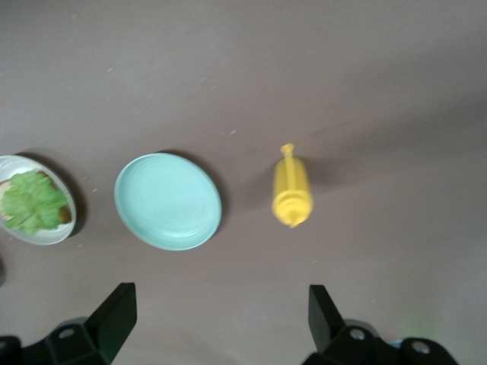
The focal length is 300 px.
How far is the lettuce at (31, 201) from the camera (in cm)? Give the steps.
Real size ≈ 11.1 cm
Edge pixels: (5, 193), (58, 211)
Size in the image = √((58 - 5)² + (211 - 193)²) = 56 px
Depth = focal length · real size / size in the image = 300 · 11.1 / 56 = 59.5 cm
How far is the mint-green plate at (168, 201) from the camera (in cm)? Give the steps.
Real size ≈ 20.0 cm
Edge pixels: (118, 176), (217, 226)
Size in the image = √((217 - 118)² + (226 - 176)²) = 111 px
Depth = focal length · real size / size in the image = 300 · 20.0 / 111 = 54.1 cm
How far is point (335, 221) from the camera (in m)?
0.530
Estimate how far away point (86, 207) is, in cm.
59.7
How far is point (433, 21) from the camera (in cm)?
38.7
